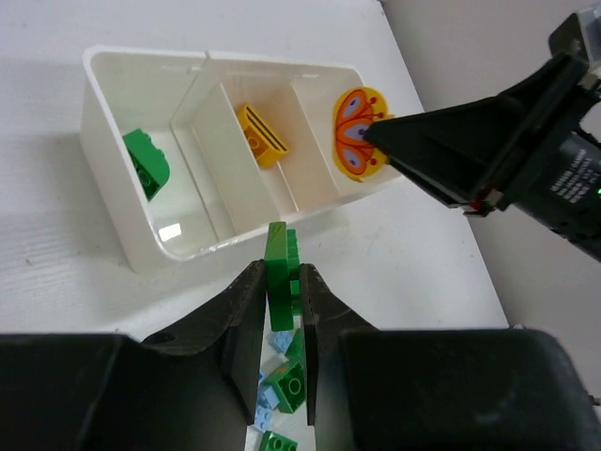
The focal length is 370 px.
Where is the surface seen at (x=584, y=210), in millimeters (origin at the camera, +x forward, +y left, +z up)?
(222, -172, 12)

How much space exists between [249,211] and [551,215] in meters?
0.226

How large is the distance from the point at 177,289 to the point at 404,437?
293mm

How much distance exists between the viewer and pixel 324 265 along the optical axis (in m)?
0.413

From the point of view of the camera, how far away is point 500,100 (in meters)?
0.218

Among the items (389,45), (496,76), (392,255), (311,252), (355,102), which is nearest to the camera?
(355,102)

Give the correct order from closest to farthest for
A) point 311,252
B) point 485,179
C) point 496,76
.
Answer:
point 485,179
point 311,252
point 496,76

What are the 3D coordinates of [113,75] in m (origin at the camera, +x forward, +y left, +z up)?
(0.246, 0.128, 0.105)

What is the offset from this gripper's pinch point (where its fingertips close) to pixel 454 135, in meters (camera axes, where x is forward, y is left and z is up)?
(0.080, -0.102, 0.076)

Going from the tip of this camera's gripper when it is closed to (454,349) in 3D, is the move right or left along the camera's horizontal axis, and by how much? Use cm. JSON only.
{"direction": "right", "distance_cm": 2.0}

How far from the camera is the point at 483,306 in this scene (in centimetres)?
62.5

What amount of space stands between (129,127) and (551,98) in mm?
305

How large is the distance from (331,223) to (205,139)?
17.9 cm

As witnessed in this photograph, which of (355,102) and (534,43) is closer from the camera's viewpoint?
(355,102)

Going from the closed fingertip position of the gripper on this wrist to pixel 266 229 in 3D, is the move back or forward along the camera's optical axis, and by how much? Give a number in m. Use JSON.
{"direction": "forward", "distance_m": 0.110}

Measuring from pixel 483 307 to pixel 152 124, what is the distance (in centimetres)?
58.0

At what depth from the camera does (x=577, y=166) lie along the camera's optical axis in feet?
0.717

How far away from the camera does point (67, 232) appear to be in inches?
10.24

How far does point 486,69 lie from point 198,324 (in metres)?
0.763

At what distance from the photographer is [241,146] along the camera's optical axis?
307 millimetres

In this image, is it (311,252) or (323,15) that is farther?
(323,15)

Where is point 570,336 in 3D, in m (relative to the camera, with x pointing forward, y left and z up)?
(0.641, -0.473, -0.187)

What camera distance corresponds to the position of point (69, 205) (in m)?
0.266

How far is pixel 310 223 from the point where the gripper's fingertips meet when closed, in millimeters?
272

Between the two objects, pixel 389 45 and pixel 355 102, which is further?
pixel 389 45

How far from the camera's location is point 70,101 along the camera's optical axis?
0.289 meters

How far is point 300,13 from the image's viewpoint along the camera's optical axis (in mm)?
542
